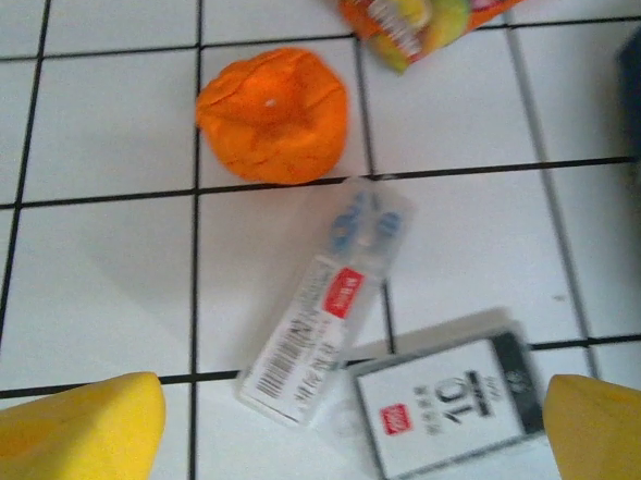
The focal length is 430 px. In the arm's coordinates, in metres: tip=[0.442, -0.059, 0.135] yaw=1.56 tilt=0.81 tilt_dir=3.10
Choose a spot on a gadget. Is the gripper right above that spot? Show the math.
Gadget: pixel (452, 400)
Going straight down, the gripper lands at: (342, 394)
Offset right in the image ~ 0.053 m
Offset up in the image ~ -0.003 m
Image right, in the arm's axes = (cos(yaw), sin(yaw)) = (cos(1.56), sin(1.56)) = (0.011, 1.000)
Image up, in the arm's axes = (-sin(yaw), cos(yaw)) = (-1.000, 0.011)
Move = offset right * image right + offset up * image up = 0.053 * (0.011, 1.000) + (-0.003) * (-1.000, 0.011) = (0.004, 0.053) m
Target = tip + move = (0.442, -0.059) + (0.004, 0.053) = (0.446, -0.006) m
Distance to move = sqrt(0.004**2 + 0.053**2) = 0.053 m
Lined up (within 0.02 m)? 0.053 >= 0.02, so no
